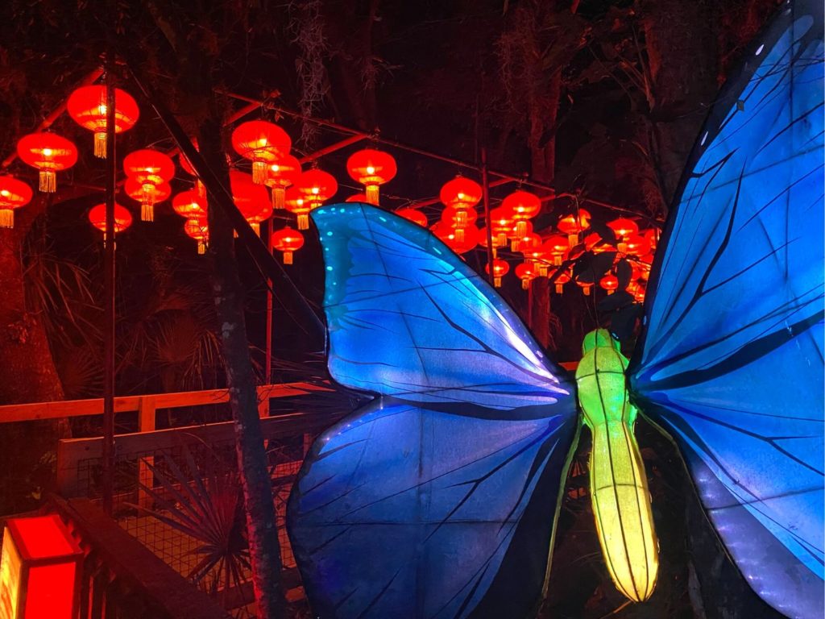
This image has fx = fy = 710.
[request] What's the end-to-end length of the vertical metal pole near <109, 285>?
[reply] 2.70 m
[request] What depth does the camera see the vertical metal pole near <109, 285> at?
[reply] 4.23 m
